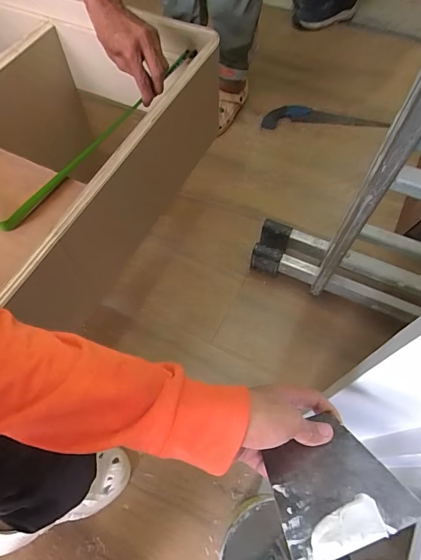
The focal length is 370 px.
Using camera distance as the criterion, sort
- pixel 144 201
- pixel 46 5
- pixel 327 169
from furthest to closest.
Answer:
pixel 327 169, pixel 46 5, pixel 144 201

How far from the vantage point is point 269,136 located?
3.618 ft

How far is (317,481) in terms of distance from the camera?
287 mm

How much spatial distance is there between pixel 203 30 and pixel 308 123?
58.3 centimetres

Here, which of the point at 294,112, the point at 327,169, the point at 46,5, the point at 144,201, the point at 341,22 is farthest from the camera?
the point at 341,22

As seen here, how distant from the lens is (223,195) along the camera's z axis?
1.015 meters

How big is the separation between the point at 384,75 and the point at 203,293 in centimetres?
96.4

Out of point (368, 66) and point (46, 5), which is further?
point (368, 66)

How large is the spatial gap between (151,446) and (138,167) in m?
0.442

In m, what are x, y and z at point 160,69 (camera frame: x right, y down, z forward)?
(-0.081, -0.336, 0.579)

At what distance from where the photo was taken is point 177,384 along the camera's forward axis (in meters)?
0.263

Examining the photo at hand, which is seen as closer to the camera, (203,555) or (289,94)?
(203,555)

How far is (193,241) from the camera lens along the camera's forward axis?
0.961m

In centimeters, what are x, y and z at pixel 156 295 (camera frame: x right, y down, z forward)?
(-13.4, 3.8, 89.9)

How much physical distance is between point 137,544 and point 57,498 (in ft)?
0.659

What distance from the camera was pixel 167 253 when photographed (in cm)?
94.8

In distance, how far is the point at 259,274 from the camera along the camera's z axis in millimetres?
911

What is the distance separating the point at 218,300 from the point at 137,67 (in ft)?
1.715

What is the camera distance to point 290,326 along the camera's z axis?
2.752 feet

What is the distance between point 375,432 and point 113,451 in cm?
48.3

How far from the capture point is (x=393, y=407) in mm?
368

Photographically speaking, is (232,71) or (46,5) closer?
(46,5)

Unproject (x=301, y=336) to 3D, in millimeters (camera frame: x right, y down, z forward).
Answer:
(202, 125, 829)
